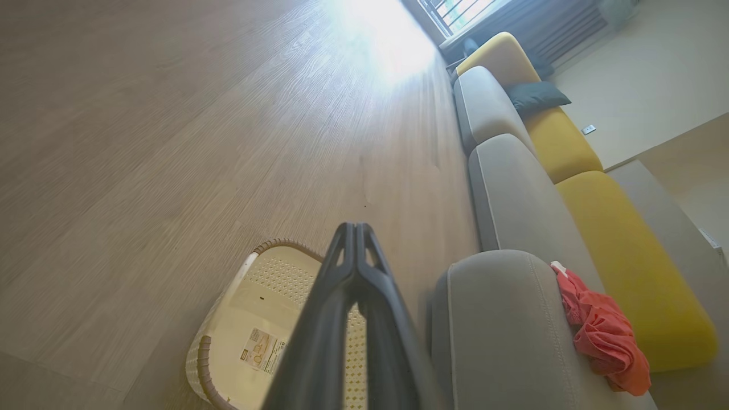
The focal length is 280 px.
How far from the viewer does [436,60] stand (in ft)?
9.296

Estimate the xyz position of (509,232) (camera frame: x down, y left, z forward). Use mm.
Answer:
(163, -659, 1225)

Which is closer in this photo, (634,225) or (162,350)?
(162,350)

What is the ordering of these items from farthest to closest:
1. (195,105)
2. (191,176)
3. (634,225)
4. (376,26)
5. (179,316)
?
(376,26)
(634,225)
(195,105)
(191,176)
(179,316)

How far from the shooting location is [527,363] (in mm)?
527

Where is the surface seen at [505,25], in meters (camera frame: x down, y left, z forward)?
(-1.925, -1.628, 3.062)

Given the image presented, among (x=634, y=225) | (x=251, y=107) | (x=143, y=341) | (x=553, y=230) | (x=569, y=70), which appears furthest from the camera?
(x=569, y=70)

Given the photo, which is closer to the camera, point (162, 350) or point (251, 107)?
point (162, 350)

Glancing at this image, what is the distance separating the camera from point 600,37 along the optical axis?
2.837 metres

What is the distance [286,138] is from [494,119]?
1.563 m

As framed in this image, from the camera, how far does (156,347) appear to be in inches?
15.00

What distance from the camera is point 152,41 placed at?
603 millimetres

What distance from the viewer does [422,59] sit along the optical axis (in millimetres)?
2360

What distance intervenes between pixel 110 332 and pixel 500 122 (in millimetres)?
2011

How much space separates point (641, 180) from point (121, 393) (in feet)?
8.601

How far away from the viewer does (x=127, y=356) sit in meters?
0.355

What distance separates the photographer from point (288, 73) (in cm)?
91.2

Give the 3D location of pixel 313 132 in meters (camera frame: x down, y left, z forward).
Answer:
(-0.198, 0.149, 0.860)

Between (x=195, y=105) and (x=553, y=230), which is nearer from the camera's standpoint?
(x=195, y=105)

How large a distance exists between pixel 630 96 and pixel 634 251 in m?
1.623

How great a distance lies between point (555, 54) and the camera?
10.229 feet

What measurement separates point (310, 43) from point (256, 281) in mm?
982

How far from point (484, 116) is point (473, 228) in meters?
0.928
